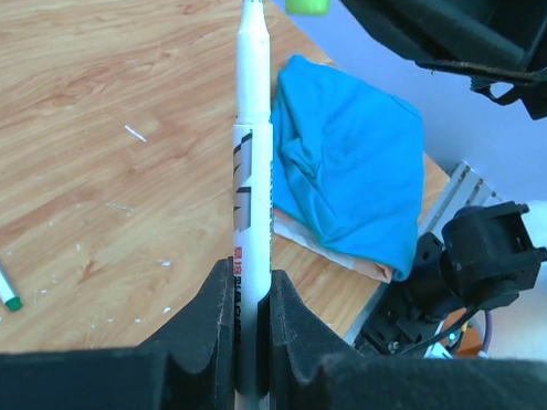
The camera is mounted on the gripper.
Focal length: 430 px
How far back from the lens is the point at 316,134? Approx. 0.510 metres.
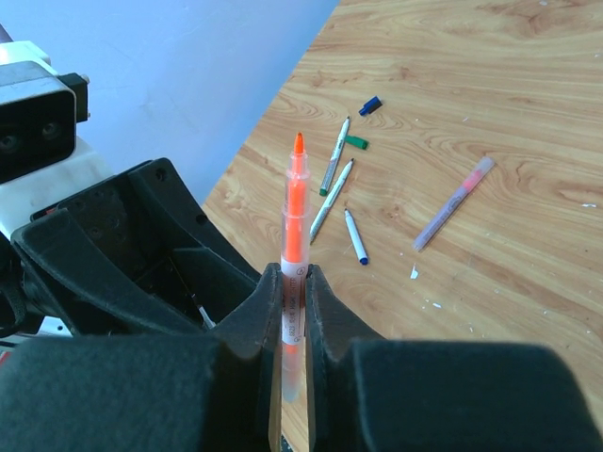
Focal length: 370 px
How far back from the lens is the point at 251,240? Approx. 0.586 metres.
